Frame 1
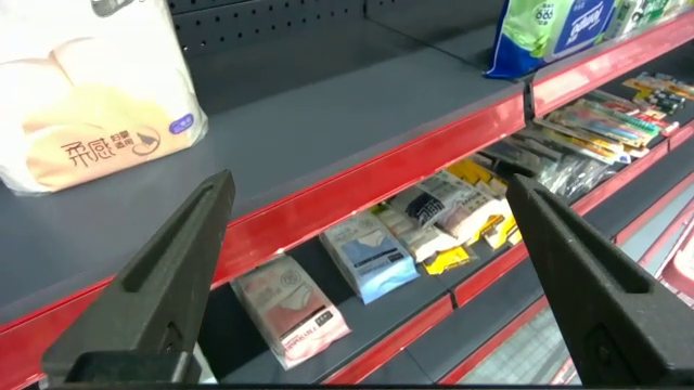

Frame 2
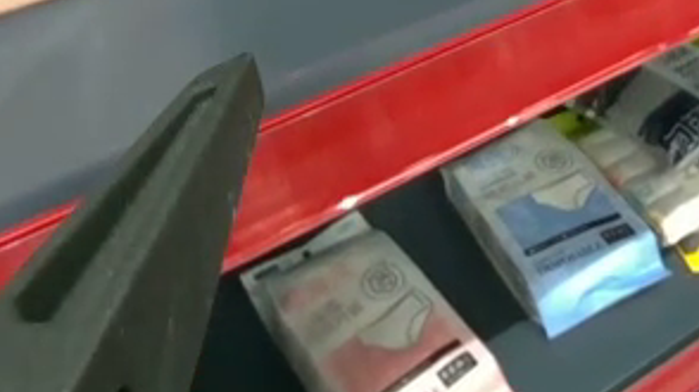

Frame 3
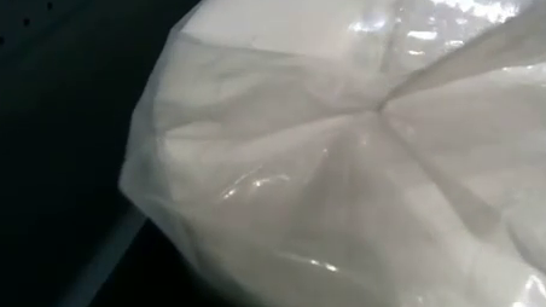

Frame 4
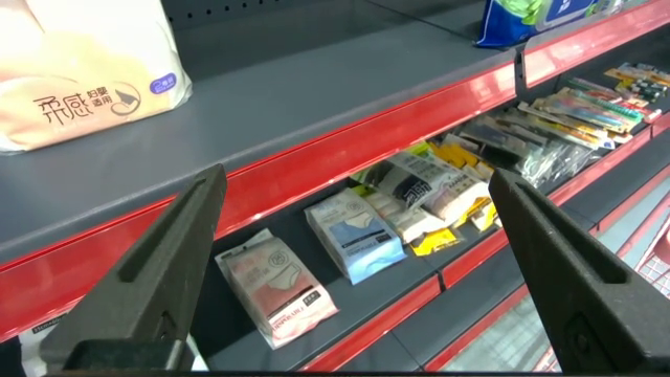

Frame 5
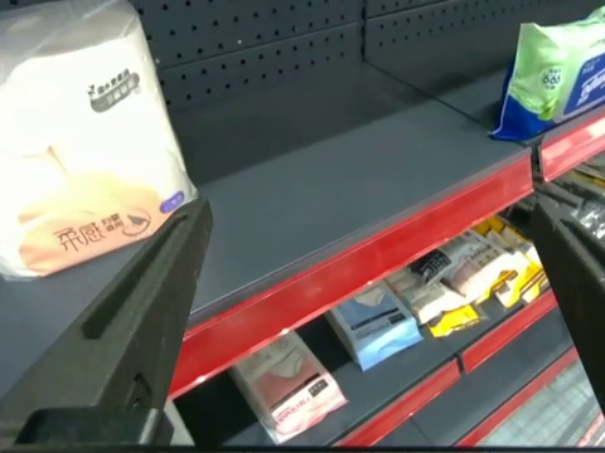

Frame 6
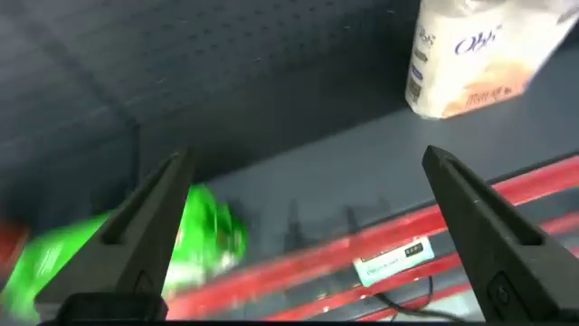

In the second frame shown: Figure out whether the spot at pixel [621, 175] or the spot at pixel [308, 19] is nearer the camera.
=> The spot at pixel [308, 19].
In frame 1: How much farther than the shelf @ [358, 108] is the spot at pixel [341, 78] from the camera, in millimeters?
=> 56 mm.
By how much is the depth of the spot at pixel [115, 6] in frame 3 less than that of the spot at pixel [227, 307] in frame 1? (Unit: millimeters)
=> 326 mm.
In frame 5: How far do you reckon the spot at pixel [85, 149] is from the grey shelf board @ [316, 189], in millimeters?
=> 188 mm.
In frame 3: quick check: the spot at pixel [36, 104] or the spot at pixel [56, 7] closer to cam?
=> The spot at pixel [36, 104].
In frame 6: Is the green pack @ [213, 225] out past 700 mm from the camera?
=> No.
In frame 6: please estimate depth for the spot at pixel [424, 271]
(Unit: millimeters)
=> 680 mm.
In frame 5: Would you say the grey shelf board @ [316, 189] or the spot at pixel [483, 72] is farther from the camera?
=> The spot at pixel [483, 72].
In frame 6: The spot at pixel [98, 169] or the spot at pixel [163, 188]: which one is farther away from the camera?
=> The spot at pixel [98, 169].
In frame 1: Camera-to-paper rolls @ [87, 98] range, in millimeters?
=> 260 mm.
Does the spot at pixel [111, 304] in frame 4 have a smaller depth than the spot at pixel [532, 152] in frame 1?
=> Yes.
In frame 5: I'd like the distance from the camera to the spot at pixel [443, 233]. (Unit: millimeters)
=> 376 mm.
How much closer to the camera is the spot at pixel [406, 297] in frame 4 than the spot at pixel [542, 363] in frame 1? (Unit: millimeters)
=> 403 mm.
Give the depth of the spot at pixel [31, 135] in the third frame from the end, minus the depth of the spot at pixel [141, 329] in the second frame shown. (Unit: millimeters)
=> 164 mm.
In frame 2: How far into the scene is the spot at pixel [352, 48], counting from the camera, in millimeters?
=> 267 mm.
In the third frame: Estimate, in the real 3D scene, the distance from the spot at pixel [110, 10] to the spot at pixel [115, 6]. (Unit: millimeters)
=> 6 mm.
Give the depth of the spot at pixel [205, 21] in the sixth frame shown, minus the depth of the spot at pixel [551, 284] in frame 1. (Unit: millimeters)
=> 322 mm.
